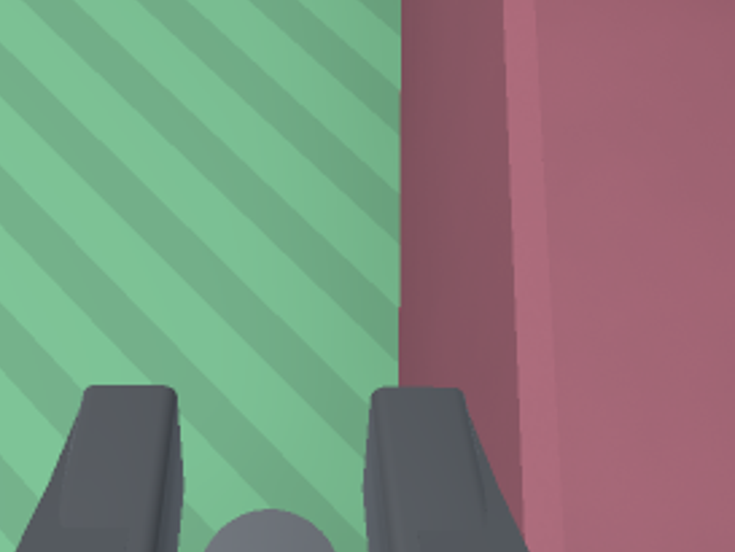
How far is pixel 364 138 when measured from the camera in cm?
23.3

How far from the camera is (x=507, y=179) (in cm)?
14.0

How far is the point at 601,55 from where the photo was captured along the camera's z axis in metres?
0.249

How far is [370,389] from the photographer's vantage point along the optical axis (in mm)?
210

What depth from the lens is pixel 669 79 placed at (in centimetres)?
25.0

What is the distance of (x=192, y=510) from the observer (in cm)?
19.4

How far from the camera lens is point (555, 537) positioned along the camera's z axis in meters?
0.121
